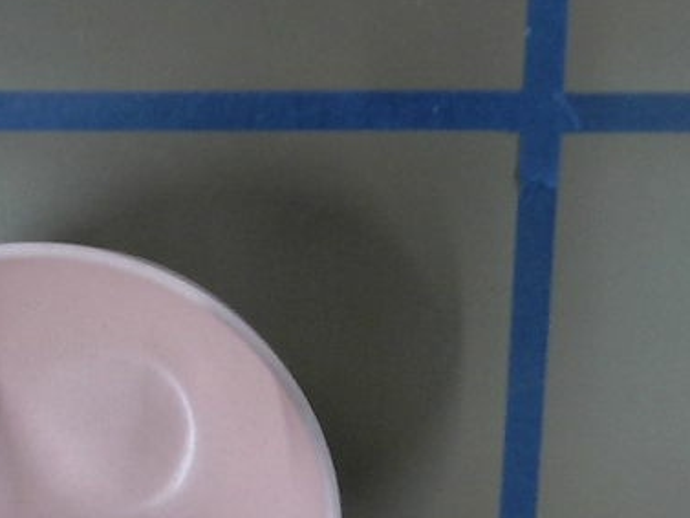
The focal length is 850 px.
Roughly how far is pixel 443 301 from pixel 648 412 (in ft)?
0.207

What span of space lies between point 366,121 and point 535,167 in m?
0.044

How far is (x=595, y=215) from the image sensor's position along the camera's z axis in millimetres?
224

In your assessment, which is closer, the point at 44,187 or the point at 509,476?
the point at 44,187

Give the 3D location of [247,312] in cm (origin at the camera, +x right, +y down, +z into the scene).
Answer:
(-2.6, 1.4, 22.2)

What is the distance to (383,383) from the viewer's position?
228 millimetres

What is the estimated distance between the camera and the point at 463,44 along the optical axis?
0.215 meters

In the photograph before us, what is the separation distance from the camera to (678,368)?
0.233 meters

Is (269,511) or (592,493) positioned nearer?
(269,511)

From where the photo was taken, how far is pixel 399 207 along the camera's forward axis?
0.723 ft

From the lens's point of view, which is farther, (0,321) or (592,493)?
(592,493)

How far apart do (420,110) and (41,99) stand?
9.5cm

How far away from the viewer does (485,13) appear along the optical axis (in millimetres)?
214

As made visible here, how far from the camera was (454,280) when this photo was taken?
0.225 meters

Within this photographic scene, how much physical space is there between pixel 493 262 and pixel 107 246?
100 mm

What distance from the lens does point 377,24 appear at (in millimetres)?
212

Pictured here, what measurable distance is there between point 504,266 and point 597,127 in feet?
0.136

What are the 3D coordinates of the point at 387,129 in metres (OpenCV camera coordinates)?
(0.010, -0.033, 0.217)

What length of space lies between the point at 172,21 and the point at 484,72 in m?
0.078

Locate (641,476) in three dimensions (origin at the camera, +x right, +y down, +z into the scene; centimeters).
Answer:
(8.0, 5.9, 23.8)

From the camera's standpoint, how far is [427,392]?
22.9 cm
